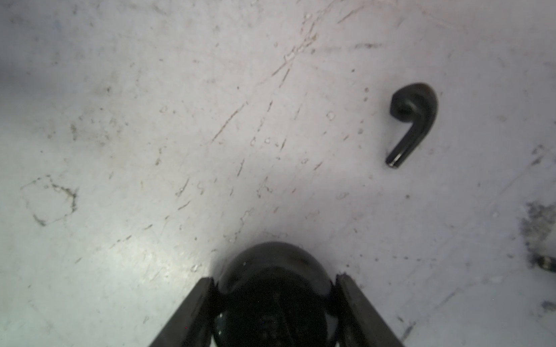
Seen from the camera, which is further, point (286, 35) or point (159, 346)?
point (286, 35)

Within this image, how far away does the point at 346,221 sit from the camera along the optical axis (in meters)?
0.101

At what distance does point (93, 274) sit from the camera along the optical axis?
10.0 cm

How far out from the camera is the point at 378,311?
4.13 inches

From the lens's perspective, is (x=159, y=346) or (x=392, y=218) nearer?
(x=159, y=346)

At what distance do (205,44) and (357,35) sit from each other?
66 millimetres

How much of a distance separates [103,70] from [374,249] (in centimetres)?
13.9

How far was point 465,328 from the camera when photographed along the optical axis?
0.349 ft

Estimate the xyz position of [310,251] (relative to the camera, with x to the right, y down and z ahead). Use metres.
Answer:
(0.014, 0.032, 0.102)

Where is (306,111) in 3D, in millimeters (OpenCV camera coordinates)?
(12, -25, 97)

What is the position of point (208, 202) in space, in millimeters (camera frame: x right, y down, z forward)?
(-30, 12, 99)

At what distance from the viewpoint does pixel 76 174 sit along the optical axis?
0.317 ft

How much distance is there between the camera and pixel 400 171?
100mm

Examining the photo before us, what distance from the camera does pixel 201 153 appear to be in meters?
0.097

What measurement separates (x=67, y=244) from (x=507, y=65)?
8.12 inches

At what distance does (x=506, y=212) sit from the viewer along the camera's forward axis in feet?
0.337

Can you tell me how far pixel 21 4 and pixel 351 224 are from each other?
170mm

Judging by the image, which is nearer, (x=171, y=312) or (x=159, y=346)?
(x=159, y=346)

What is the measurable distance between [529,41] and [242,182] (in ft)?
0.451

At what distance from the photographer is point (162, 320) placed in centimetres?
10.3

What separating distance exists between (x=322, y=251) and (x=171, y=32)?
0.111 metres
